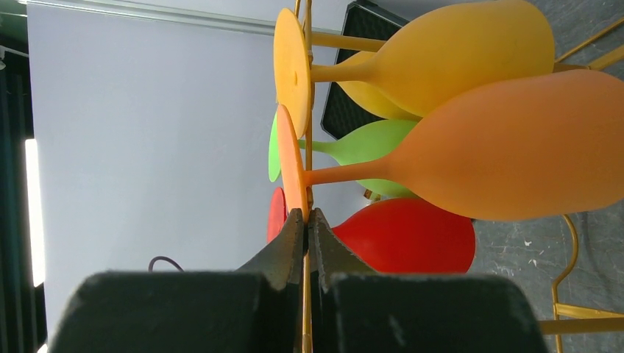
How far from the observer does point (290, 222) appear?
12.1 cm

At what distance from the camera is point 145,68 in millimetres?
826

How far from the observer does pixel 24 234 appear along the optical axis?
2476mm

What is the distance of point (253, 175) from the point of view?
0.92 metres

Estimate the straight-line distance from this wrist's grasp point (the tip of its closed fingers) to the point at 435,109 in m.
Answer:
0.09

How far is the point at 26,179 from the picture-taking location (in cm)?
244.3

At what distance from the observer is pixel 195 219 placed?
91.5 cm

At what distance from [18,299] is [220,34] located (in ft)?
9.53

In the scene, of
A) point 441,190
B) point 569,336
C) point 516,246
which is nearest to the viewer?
point 441,190

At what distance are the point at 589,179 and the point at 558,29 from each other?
360 millimetres

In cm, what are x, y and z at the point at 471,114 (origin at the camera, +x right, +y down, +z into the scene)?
(7.5, -2.9, 14.7)

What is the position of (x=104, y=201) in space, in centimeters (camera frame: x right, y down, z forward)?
(-56.5, 6.7, 86.8)

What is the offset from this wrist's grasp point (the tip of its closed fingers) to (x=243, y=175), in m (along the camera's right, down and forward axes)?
(-0.190, -0.023, 0.766)

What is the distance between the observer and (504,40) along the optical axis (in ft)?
0.53

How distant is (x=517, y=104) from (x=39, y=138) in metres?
1.04

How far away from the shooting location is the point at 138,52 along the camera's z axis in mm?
817

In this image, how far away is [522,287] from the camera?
1.390 ft

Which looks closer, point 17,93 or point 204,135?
point 204,135

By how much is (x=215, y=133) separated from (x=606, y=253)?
82.1cm

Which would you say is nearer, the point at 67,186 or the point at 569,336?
the point at 569,336

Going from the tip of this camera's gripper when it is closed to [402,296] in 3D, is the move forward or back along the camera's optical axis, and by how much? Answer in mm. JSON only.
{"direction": "back", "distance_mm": 117}

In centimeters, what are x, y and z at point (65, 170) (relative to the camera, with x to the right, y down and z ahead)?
(-65.4, -1.8, 84.0)

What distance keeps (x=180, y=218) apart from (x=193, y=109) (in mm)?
310

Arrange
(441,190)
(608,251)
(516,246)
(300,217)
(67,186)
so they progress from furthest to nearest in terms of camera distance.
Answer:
(67,186) → (516,246) → (608,251) → (441,190) → (300,217)

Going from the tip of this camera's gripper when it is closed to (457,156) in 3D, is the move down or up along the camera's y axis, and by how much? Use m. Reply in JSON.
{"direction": "up", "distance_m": 0.026}

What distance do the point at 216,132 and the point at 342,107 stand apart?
35.4 centimetres

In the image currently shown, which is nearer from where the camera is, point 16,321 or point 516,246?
point 516,246
